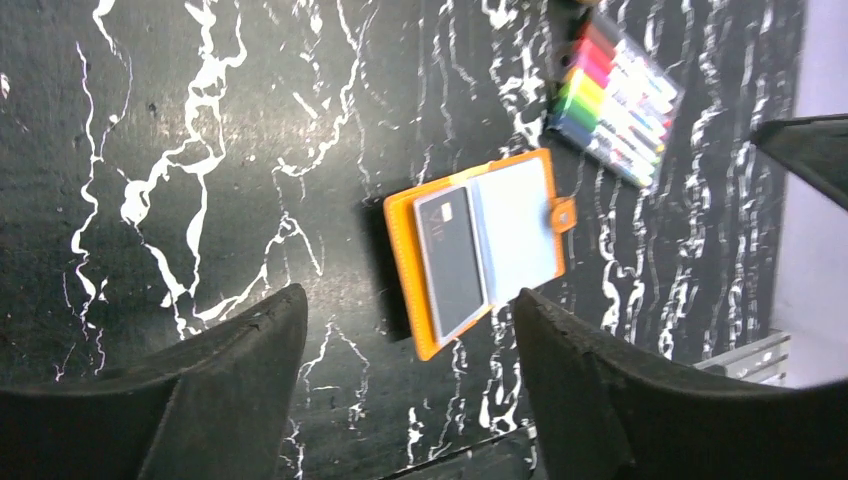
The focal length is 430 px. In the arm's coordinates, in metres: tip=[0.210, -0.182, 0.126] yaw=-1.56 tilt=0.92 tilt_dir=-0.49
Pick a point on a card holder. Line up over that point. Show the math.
Card holder: pixel (478, 222)
Where the gripper would land: (304, 257)
Offset right in the image ~ 0.116 m
Offset up in the image ~ 0.017 m
Image right, in the arm's axes = (cos(yaw), sin(yaw)) = (cos(-1.56), sin(-1.56)) = (0.011, -1.000)
Image up, in the arm's axes = (-sin(yaw), cos(yaw)) = (1.000, 0.011)
Move = offset right * image right + offset up * image up = 0.116 * (0.011, -1.000) + 0.017 * (1.000, 0.011) = (0.018, -0.116) m
Target = tip + move = (0.210, -0.182) + (0.018, -0.116) = (0.228, -0.298) m
Distance to move = sqrt(0.018**2 + (-0.116)**2) = 0.117 m
Lined up to begin with (within 0.02 m)? 0.117 >= 0.02, so no
